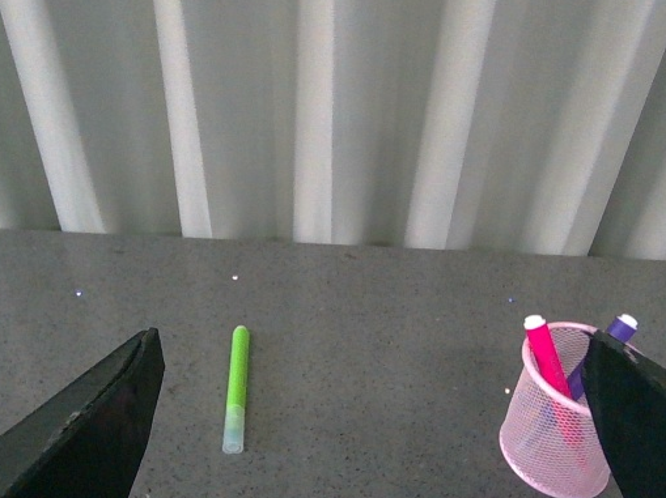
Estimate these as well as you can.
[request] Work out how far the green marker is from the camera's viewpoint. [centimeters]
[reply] 45.4
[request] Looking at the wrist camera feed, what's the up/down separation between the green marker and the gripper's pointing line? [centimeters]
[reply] down 26.1
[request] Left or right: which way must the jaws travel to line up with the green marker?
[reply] left
